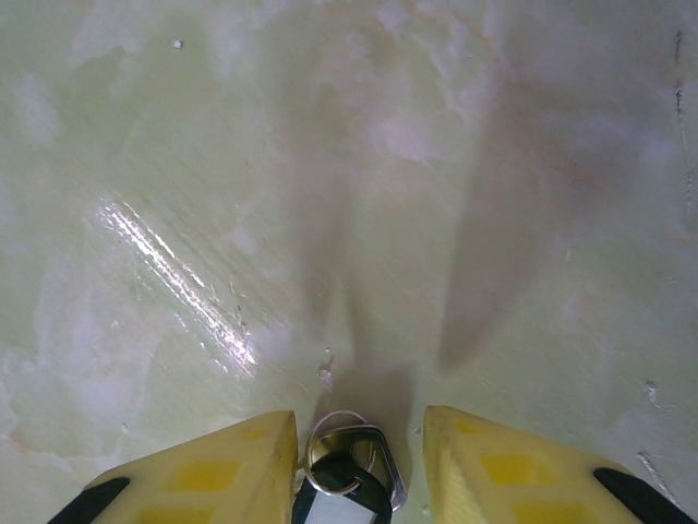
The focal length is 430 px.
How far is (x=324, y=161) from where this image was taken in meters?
0.098

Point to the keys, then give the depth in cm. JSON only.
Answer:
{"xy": [344, 486], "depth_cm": 9.9}

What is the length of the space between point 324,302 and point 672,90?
90mm

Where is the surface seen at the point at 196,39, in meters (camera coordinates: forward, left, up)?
(0.099, 0.037, 0.053)

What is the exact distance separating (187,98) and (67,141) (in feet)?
0.106

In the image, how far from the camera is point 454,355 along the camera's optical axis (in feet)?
0.322

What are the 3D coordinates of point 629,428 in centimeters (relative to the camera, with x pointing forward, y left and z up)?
(9.5, -6.3, -3.8)

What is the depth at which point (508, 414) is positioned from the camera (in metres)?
0.098

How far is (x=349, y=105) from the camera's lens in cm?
9.7

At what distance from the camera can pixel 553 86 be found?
0.093 metres

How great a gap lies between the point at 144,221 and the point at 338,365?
5.8cm

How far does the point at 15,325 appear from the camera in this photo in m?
0.107

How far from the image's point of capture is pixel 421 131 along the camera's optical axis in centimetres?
9.6

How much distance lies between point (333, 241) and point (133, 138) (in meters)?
0.055

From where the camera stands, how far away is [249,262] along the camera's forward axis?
0.101 meters
